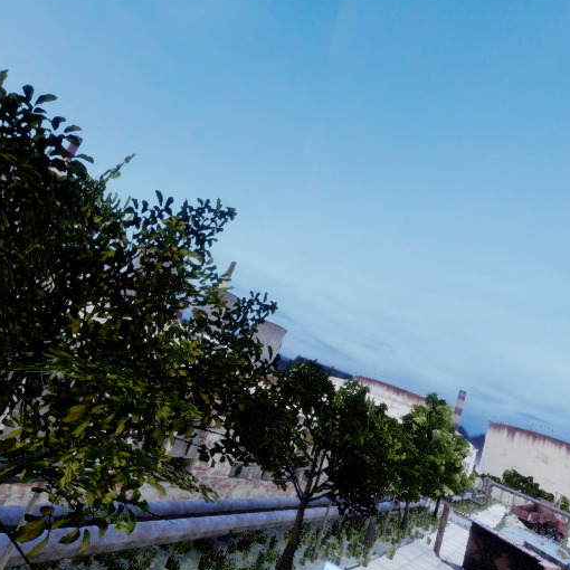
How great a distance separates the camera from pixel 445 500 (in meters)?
54.0

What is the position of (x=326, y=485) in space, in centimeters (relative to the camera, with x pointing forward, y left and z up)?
(1351, -151, -757)

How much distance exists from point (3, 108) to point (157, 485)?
5.39m

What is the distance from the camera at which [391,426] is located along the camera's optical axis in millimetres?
12521

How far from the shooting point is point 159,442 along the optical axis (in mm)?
4436

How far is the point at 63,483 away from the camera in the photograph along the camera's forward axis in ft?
9.61

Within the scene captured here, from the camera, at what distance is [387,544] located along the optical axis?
21836mm

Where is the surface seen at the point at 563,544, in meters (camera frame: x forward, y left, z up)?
(60.59, -44.27, -41.83)

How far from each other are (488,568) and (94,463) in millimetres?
27102

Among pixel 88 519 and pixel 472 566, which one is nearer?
pixel 88 519

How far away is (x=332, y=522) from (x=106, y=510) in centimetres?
2133

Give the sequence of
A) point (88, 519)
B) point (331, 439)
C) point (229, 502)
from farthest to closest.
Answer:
point (229, 502)
point (331, 439)
point (88, 519)

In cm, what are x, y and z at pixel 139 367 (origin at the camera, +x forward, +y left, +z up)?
(344, 146, -83)

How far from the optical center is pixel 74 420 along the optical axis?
10.3ft

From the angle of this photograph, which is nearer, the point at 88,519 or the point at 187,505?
the point at 88,519

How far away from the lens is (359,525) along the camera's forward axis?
21919mm

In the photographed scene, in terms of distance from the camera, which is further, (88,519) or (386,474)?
(386,474)

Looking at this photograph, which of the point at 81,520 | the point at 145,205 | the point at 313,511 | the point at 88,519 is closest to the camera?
the point at 81,520

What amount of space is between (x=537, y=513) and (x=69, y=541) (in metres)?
86.7

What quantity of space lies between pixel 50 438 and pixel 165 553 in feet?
33.9

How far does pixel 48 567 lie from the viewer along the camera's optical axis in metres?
7.96

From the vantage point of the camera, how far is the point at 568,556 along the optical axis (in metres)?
54.0

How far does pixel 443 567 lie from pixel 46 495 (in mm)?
23265
